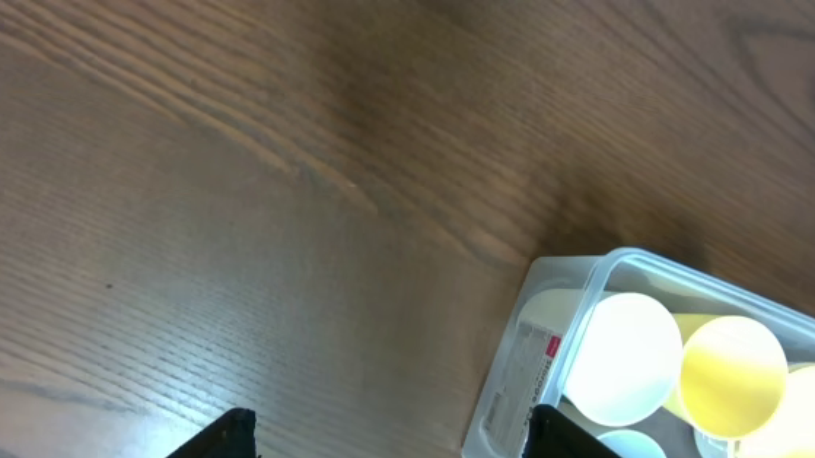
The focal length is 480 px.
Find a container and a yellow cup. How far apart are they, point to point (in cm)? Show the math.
Container: pixel (534, 359), depth ≈ 28.7 cm
Yellow cup: pixel (729, 391), depth ≈ 29.6 cm
Difference across the image ≈ 13.0 cm
Depth difference = 29.6 − 28.7 = 0.9 cm
Total distance = √(difference across the image² + depth difference²) = √(13.0² + 0.9²) = 13.0 cm
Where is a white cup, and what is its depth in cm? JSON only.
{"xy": [621, 379], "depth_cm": 27.3}
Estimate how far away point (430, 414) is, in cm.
34.5
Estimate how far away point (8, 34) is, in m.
0.274
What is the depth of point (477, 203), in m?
0.339
